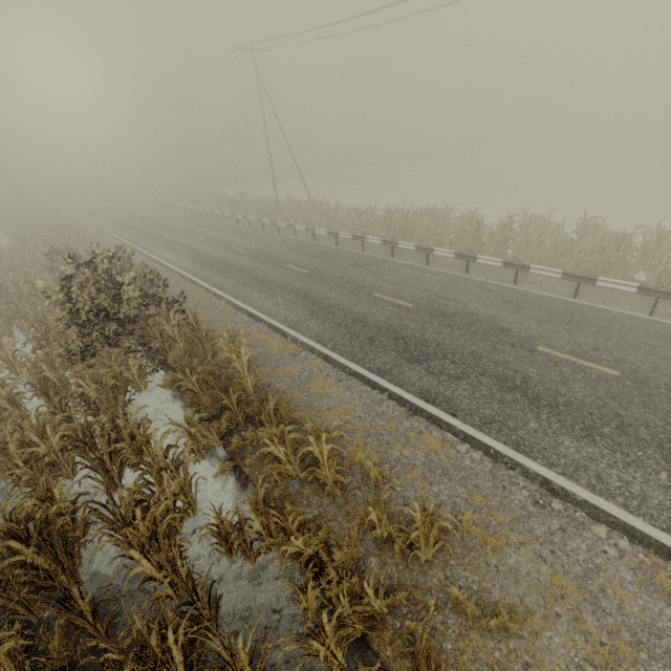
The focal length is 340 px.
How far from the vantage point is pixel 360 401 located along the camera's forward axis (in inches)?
328

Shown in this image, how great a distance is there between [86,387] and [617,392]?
12.5m

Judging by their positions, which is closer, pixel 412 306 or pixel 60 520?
pixel 60 520

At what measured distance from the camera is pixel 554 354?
8.60 m

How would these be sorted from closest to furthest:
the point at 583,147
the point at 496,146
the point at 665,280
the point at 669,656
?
the point at 669,656
the point at 665,280
the point at 583,147
the point at 496,146

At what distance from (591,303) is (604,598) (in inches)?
357

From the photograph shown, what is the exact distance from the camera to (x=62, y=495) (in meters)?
5.75

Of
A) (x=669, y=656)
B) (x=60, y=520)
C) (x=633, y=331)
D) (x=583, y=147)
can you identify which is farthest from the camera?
(x=583, y=147)

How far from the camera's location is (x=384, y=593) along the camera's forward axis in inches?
193

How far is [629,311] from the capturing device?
10211mm

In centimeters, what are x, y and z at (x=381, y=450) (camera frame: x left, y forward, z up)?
(-95, 700, -240)

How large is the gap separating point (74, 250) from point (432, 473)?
888 inches

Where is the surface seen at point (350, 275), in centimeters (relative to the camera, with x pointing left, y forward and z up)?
(-67, 1474, 265)

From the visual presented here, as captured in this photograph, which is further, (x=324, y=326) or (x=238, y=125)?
(x=238, y=125)

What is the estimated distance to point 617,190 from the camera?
27266 mm

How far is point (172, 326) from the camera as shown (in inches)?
410

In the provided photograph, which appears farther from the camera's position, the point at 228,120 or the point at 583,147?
the point at 228,120

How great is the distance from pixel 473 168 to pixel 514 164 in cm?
524

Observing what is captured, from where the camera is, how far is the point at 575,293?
37.3ft
